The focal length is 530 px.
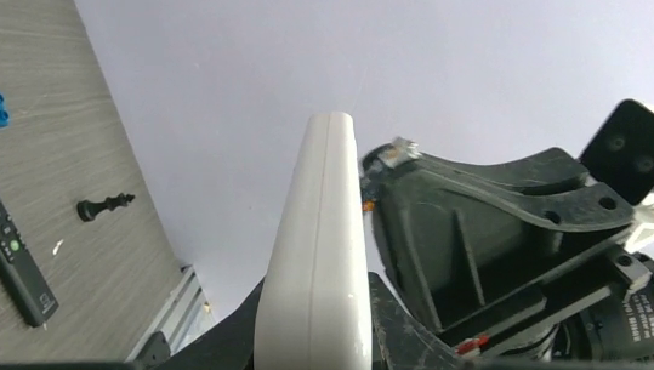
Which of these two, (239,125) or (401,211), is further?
(239,125)

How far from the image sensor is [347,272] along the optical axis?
0.081 m

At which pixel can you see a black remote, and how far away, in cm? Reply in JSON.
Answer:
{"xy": [0, 238], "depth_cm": 43.5}

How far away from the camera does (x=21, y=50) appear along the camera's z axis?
1.908 ft

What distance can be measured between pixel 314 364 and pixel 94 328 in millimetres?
555

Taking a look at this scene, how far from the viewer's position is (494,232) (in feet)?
0.681

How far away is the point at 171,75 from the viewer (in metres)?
0.803

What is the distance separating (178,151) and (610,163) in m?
0.678

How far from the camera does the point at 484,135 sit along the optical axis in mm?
836

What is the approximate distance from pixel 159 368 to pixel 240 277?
0.821 meters

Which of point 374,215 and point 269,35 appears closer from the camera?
point 374,215

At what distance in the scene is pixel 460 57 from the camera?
0.811 m

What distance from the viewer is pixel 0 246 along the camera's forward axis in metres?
0.432

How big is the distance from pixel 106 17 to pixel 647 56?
82.4 centimetres

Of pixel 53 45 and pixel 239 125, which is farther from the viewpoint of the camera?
pixel 239 125

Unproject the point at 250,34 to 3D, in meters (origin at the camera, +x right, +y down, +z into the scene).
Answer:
(-0.114, -0.224, 0.795)

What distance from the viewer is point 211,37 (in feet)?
2.606

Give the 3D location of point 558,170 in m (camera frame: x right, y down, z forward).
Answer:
(0.106, -0.007, 0.239)
